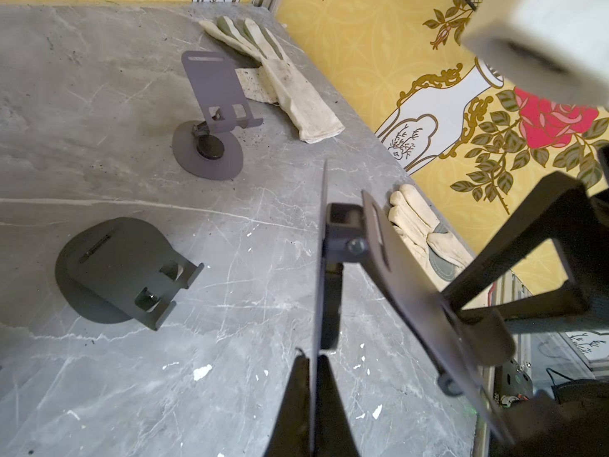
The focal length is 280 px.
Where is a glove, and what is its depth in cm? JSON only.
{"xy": [315, 120], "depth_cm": 45.3}
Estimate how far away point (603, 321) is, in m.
0.114
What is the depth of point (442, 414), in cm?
34.2
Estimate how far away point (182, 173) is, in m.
0.308
